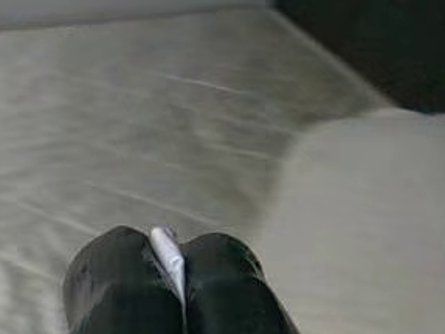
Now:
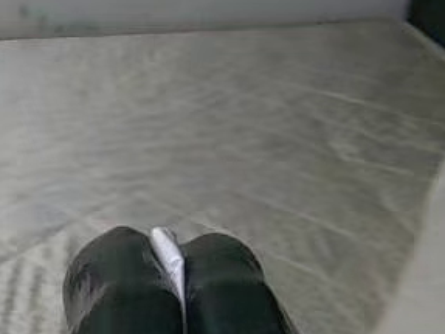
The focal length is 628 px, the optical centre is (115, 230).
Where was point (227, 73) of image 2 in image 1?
[98, 67]
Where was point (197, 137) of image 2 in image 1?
[65, 134]
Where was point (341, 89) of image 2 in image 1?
[208, 77]
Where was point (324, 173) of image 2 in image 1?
[188, 162]
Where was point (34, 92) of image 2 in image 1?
out of view
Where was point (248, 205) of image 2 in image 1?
[113, 200]
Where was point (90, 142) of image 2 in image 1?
out of view
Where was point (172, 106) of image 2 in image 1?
[42, 103]
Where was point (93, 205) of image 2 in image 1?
out of view
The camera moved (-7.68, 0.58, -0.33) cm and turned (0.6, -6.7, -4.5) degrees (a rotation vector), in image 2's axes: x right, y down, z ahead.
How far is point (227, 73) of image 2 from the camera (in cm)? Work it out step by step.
Match in image 1: (98, 67)
Lens distortion: small
Corrected for the turn = (98, 67) rotated by (-0.6, 6.7, 4.5) degrees = (184, 75)
Disparity in x = 184 - 227 = -43 px
Pixels from centre = 184 - 115 = 69 px
Depth = (focal length × move right - pixels from centre × move ahead) / disparity = (628 × (-7.68) - 69 × (-0.33)) / (-43) = (-4823.04 - (-22.77)) / (-43) = -4800.27 / (-43) = 111.6 cm
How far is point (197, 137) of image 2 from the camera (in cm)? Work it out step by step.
Match in image 1: (65, 134)
Lens distortion: small
Corrected for the turn = (65, 134) rotated by (-0.6, 6.7, 4.5) degrees = (146, 140)
Disparity in x = 146 - 197 = -51 px
Pixels from centre = 146 - 115 = 31 px
Depth = (focal length × move right - pixels from centre × move ahead) / disparity = (628 × (-7.68) - 31 × (-0.33)) / (-51) = (-4823.04 - (-10.23)) / (-51) = -4812.81 / (-51) = 94.4 cm
